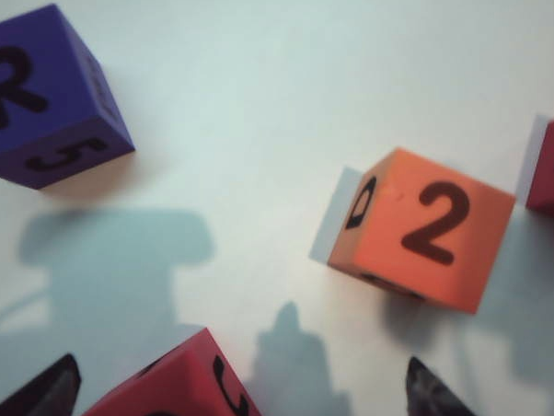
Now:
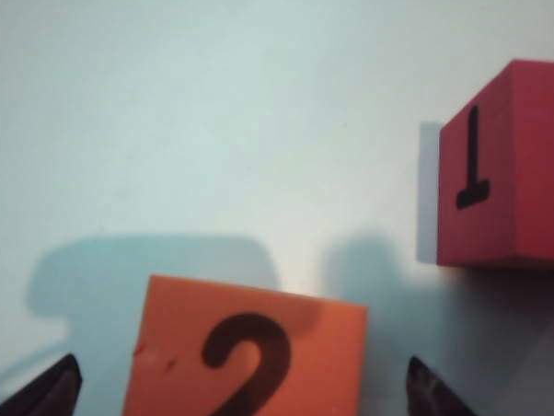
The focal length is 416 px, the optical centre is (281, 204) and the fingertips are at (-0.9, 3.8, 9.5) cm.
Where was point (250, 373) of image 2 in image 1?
[443, 214]
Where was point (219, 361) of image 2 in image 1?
[428, 203]
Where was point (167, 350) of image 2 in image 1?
[401, 189]
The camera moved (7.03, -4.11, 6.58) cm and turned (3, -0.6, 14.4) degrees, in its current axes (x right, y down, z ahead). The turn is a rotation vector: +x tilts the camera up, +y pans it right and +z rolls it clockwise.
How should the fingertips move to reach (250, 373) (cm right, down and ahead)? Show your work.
Match in image 1: (443, 214)
Lens distortion: small
Corrected for the turn = (443, 214) rotated by (-3, 0.6, -14.4) degrees = (448, 194)
Parallax in x = 448 − 250 = 198 px
Pixels from centre = 448 − 281 = 167 px
Depth = (focal length × move right − pixels from centre × move ahead) ÷ parallax = (416 × 7.03 − 167 × 6.58) ÷ 198 = (2924.48 − 1098.86) ÷ 198 = 1825.62 ÷ 198 = 9.2 cm
Right of the camera = (x − centre x) × depth ÷ focal length = (250 − 281) × 9.2 ÷ 416 = -0.7 cm
Down from the camera = (y − centre y) × depth ÷ focal length = (373 − 204) × 9.2 ÷ 416 = 3.7 cm
Offset = (right, down, depth) − fingertips = (-0.7, 3.7, 9.2) − (-0.9, 3.8, 9.5) = (0.2, -0.1, -0.3) cm
Between the fingers? yes
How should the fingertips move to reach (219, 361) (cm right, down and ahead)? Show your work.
Match in image 1: (428, 203)
Lens distortion: small
Corrected for the turn = (428, 203) rotated by (-3, 0.6, -14.4) degrees = (431, 187)
Parallax in x = 431 − 219 = 212 px
Pixels from centre = 431 − 281 = 150 px
Depth = (focal length × move right − pixels from centre × move ahead) ÷ parallax = (416 × 7.03 − 150 × 6.58) ÷ 212 = (2924.48 − 987) ÷ 212 = 1937.48 ÷ 212 = 9.1 cm
Right of the camera = (x − centre x) × depth ÷ focal length = (219 − 281) × 9.1 ÷ 416 = -1.4 cm
Down from the camera = (y − centre y) × depth ÷ focal length = (361 − 204) × 9.1 ÷ 416 = 3.4 cm
Offset = (right, down, depth) − fingertips = (-1.4, 3.4, 9.1) − (-0.9, 3.8, 9.5) = (-0.5, -0.4, -0.4) cm
Between the fingers? yes
